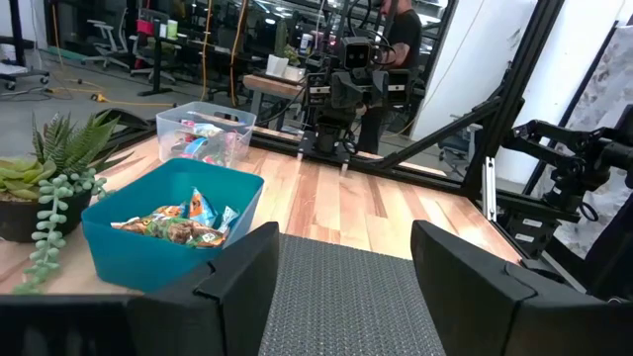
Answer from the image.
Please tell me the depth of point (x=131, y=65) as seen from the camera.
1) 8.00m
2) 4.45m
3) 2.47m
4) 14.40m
2
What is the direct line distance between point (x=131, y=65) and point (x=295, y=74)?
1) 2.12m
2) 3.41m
2
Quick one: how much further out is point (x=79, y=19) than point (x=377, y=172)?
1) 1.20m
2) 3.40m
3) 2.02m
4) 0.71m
2
